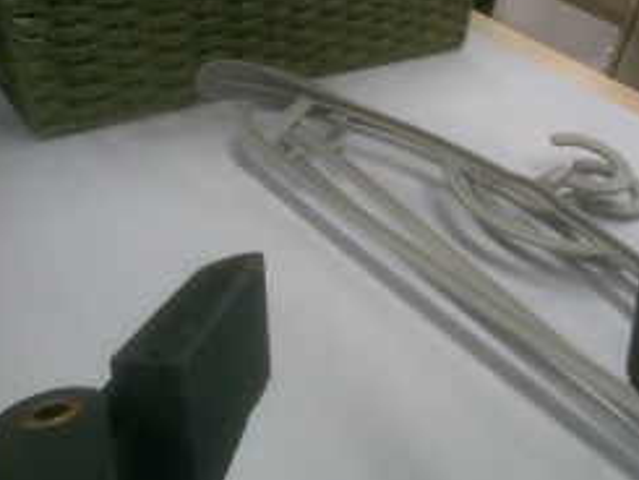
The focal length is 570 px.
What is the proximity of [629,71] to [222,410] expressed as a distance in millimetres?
2084

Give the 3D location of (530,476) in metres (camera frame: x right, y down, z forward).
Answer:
(0.083, 0.093, 0.211)

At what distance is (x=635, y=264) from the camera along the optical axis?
0.937ft

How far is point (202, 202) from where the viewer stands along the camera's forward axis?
0.335 meters

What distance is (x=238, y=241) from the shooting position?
0.310m

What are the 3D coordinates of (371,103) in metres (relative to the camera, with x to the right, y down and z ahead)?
(0.042, -0.106, 0.440)

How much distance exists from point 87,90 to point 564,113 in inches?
13.86

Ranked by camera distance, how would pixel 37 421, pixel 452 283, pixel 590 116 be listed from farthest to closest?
pixel 590 116
pixel 452 283
pixel 37 421

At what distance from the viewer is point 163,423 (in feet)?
0.238

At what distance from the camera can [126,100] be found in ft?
1.272

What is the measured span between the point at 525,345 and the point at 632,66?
1.888m

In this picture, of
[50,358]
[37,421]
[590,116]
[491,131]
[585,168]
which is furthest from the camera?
[590,116]

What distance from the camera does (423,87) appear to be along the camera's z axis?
1.536ft

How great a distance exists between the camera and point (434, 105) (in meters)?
0.443

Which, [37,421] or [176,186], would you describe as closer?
[37,421]

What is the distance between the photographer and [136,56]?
0.376 meters

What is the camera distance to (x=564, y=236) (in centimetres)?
32.6

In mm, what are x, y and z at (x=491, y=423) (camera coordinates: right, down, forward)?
(72, 77, 229)

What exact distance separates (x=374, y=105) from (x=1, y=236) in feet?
0.849

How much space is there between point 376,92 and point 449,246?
0.201m

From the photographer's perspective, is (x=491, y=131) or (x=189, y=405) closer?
(x=189, y=405)

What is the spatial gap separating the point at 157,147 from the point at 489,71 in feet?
0.988

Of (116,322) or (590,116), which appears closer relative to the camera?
(116,322)
